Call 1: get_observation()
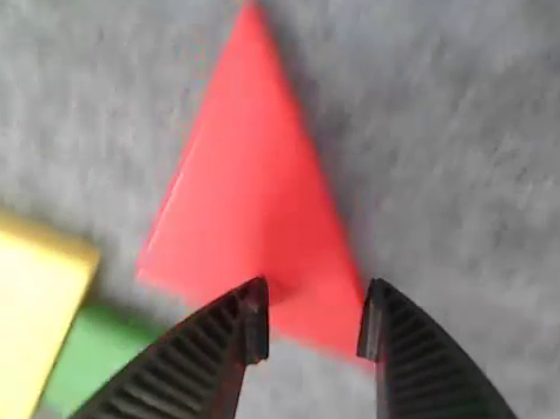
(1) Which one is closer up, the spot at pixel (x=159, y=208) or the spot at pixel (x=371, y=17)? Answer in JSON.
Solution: {"value": "spot at pixel (x=371, y=17)"}
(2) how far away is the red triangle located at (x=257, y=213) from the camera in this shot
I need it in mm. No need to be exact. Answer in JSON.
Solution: {"value_mm": 121}
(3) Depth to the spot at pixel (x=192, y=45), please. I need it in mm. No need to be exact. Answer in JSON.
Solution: {"value_mm": 106}
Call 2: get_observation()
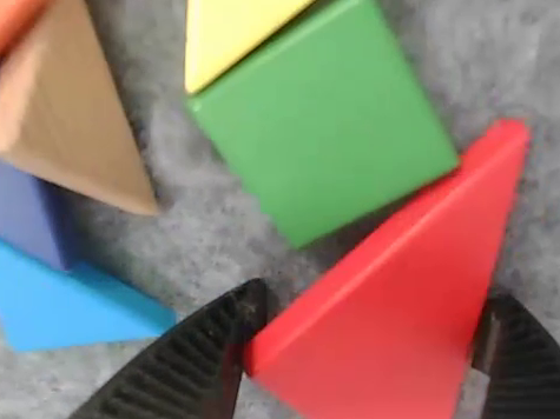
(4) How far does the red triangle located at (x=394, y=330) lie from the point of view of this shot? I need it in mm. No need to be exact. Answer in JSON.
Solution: {"value_mm": 115}
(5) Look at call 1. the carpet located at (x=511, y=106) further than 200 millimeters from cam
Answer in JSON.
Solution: {"value": false}
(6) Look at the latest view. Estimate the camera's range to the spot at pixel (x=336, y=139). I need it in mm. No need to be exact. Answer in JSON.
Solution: {"value_mm": 100}
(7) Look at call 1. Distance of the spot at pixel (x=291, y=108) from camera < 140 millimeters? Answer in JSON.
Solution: {"value": true}
